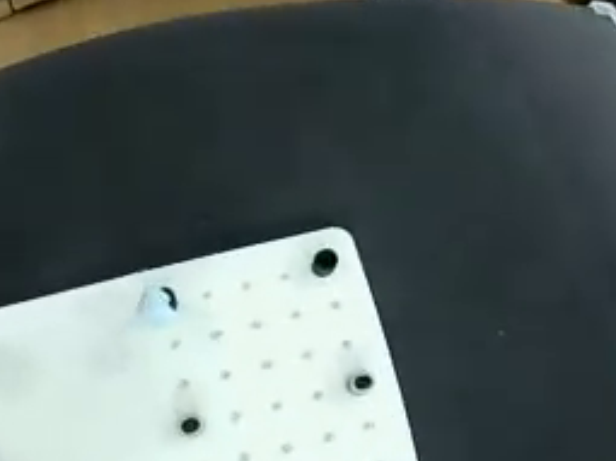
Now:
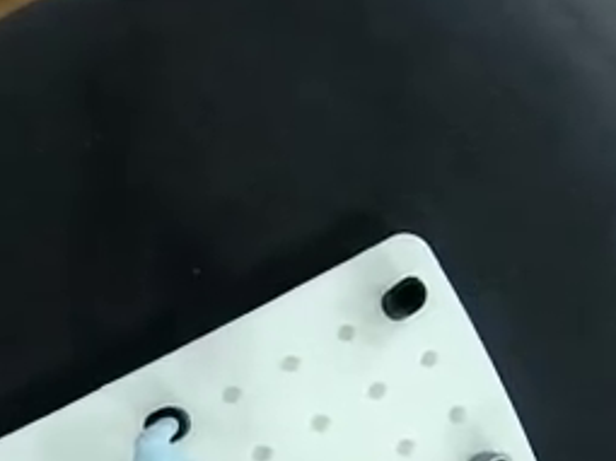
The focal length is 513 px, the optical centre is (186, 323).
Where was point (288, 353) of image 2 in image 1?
[246, 279]
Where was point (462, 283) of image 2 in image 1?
[370, 266]
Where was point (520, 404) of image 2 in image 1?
[394, 348]
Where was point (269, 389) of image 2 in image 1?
[229, 297]
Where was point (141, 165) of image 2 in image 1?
[186, 152]
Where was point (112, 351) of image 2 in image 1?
[139, 257]
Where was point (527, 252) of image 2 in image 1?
[428, 259]
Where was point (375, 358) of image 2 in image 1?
[300, 296]
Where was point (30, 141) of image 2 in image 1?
[118, 121]
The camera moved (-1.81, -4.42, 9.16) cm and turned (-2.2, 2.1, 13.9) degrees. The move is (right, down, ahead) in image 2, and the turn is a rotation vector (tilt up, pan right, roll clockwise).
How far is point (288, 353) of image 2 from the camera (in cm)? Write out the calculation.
Match in image 1: (246, 279)
Lens distortion: small
Corrected for the turn = (246, 279) rotated by (2.2, -2.1, -13.9) degrees = (213, 249)
Parallax in y = 249 - 353 = -104 px
Pixels from centre = 249 - 323 = -74 px
Depth = (focal length × move down - pixels from centre × move ahead) / parallax = (513 × (-4.42) - (-74) × 9.16) / (-104) = (-2267.46 - (-677.84)) / (-104) = -1589.62 / (-104) = 15.3 cm
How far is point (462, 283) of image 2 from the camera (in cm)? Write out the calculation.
Match in image 1: (370, 266)
Lens distortion: too large to triangulate
Depth ≈ 15.1 cm
